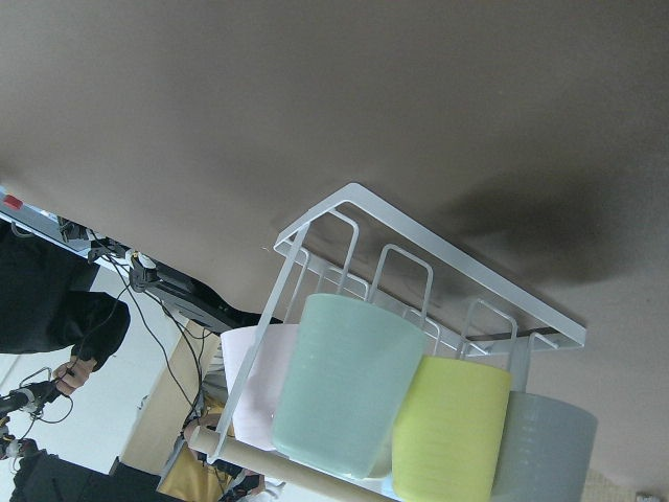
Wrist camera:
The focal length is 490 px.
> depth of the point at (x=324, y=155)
~11.5 inches
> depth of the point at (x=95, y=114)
~13.5 inches
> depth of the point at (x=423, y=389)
~11.3 inches
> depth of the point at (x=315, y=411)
~9.9 inches
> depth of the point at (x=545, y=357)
~18.0 inches
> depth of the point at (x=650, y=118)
~7.6 inches
